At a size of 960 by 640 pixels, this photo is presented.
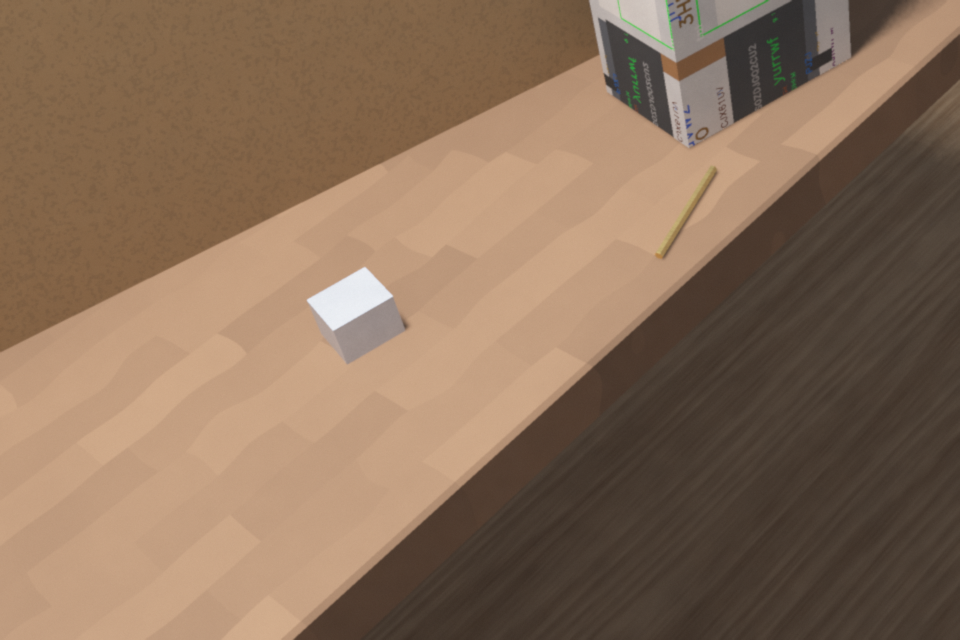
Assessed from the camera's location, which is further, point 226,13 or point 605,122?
point 605,122

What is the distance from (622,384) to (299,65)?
0.679 feet

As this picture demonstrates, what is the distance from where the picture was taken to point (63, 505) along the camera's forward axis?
520 millimetres

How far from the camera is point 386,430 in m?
0.510

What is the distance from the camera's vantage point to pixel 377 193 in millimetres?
625

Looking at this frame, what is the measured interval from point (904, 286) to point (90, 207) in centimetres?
101.1

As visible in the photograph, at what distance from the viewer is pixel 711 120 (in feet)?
1.944

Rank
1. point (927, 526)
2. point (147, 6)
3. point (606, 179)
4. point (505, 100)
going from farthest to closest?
point (927, 526), point (505, 100), point (606, 179), point (147, 6)

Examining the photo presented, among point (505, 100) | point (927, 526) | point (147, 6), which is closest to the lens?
point (147, 6)

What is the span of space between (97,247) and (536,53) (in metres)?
0.230

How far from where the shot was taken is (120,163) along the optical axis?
0.580m

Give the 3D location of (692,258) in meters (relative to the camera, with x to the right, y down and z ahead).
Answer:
(0.087, -0.025, 0.541)

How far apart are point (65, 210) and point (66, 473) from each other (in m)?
0.120

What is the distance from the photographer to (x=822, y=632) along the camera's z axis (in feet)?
3.655

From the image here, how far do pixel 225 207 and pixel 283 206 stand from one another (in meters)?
0.029

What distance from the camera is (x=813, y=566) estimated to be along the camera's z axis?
1.163 metres

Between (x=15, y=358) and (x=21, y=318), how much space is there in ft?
0.060

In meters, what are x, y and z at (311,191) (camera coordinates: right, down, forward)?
(-0.081, -0.062, 0.633)

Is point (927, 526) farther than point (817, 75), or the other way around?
point (927, 526)

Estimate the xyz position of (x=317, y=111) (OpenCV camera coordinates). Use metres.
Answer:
(-0.075, -0.096, 0.611)

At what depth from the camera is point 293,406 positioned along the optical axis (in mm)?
531

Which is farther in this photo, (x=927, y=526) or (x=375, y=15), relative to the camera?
(x=927, y=526)

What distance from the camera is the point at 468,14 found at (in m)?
0.621
